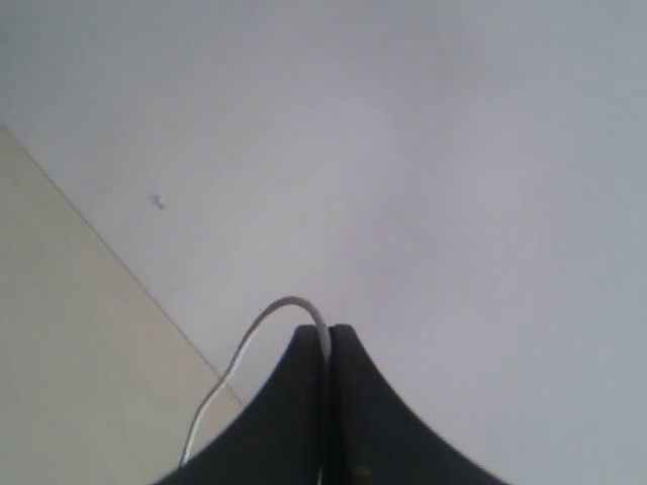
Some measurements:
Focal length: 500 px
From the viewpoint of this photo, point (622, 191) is 38.8 centimetres away.
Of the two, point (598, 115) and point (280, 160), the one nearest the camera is point (598, 115).
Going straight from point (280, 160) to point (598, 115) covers 28.2 centimetres.
